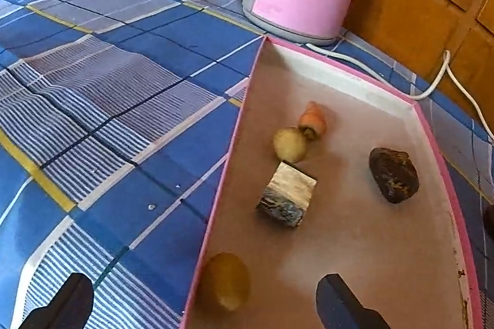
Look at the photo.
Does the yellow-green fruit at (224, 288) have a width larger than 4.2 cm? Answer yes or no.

no

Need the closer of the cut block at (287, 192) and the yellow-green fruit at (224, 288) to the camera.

The yellow-green fruit, it seems.

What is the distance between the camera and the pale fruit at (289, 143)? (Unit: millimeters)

The pale fruit at (289, 143) sits about 191 mm away.

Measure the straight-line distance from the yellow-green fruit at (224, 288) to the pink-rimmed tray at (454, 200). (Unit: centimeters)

Somewhere around 20.3 cm.

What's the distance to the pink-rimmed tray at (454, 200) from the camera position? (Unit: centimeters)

I'd estimate 18.6 cm.

